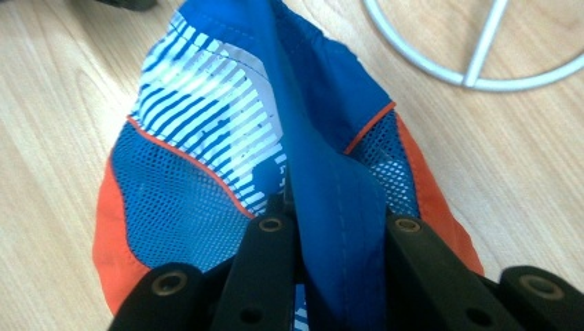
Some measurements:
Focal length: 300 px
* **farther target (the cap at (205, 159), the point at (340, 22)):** point at (340, 22)
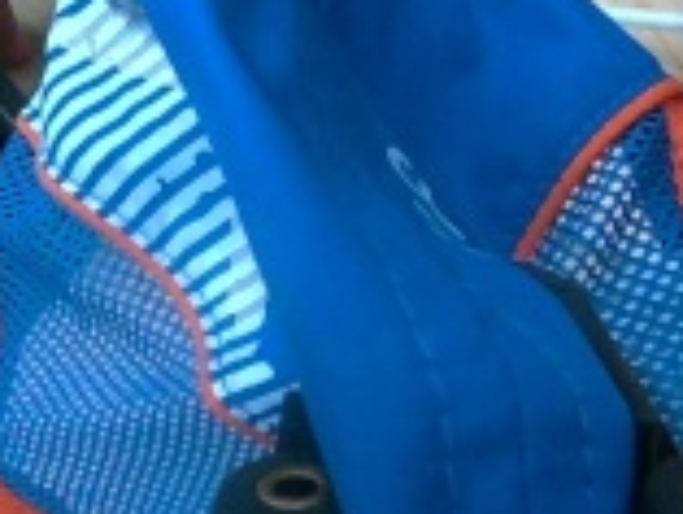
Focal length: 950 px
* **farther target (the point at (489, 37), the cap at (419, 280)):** point at (489, 37)
